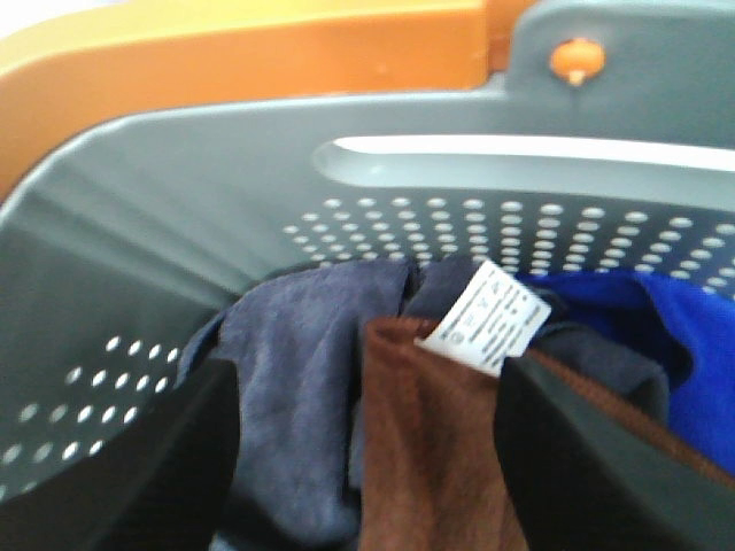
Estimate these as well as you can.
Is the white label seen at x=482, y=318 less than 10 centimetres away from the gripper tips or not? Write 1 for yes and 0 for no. 1
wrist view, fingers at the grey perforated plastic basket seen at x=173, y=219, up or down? It's up.
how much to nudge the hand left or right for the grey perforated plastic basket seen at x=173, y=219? About 5.4 centimetres to the left, I think.
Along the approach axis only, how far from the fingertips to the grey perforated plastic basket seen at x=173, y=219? It's 5.5 centimetres.
